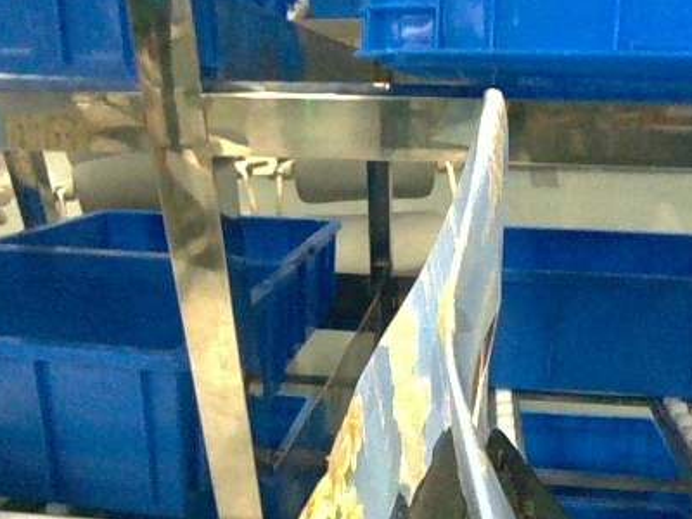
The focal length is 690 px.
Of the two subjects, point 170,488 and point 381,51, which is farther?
point 170,488

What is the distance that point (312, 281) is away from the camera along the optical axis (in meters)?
1.080

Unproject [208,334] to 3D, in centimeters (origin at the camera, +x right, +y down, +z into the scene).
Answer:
(-9.4, 5.2, 49.0)

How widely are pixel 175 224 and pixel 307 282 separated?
1.955 ft

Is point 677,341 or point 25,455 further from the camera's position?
point 677,341

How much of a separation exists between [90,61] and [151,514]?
1.487ft

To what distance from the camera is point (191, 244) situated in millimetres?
462

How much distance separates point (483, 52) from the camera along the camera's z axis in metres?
0.359

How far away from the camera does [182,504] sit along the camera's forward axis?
25.74 inches

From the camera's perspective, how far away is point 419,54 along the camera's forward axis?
0.368 m

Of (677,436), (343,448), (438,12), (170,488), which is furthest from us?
(677,436)

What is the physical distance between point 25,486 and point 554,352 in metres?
0.638

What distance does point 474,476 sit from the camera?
0.260ft

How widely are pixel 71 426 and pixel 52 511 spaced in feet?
0.345

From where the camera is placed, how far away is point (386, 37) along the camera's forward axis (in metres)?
0.382

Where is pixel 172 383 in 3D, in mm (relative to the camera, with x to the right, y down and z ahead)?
(-151, 109, 620)

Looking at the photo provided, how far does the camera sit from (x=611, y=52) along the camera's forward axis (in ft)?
1.128

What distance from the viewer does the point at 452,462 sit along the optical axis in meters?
0.083

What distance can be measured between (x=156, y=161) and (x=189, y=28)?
0.277ft

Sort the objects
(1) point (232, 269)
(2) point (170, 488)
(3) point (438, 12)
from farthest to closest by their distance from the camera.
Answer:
(2) point (170, 488)
(1) point (232, 269)
(3) point (438, 12)

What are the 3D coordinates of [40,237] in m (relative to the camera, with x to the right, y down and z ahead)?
(-0.492, -0.034, 1.178)

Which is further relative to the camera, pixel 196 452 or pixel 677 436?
pixel 677 436

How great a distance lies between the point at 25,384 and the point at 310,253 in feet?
1.550
